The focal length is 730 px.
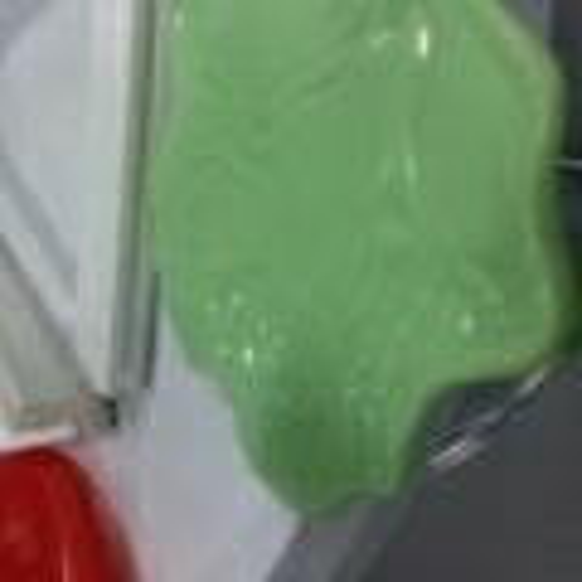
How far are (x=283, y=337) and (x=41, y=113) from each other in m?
0.080

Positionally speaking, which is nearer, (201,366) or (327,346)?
(327,346)

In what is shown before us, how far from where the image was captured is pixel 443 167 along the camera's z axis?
0.064 m

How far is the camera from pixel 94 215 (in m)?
0.114

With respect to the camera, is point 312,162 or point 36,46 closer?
point 312,162

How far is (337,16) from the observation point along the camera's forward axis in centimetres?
7.5

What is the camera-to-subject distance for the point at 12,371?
0.118 metres

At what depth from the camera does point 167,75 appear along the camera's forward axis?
4.19 inches

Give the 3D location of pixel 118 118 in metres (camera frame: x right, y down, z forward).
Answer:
(-0.028, -0.028, 0.107)

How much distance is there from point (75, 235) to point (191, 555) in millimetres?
60

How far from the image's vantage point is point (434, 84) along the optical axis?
65 millimetres

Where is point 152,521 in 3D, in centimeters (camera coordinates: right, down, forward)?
(-2.8, 3.6, 12.9)

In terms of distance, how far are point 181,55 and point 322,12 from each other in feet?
0.102

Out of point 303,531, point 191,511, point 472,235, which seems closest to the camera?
point 472,235

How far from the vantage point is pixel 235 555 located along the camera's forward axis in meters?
0.113

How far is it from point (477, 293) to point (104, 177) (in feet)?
0.229

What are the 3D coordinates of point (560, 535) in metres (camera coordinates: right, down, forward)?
(0.057, 0.052, 0.174)

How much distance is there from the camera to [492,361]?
0.061m

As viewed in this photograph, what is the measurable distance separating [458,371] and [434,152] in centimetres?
1.9

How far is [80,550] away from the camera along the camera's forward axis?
0.431 ft

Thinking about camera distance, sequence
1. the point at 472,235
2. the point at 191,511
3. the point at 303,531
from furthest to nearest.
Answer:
the point at 191,511 → the point at 303,531 → the point at 472,235

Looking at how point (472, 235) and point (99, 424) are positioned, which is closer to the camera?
point (472, 235)
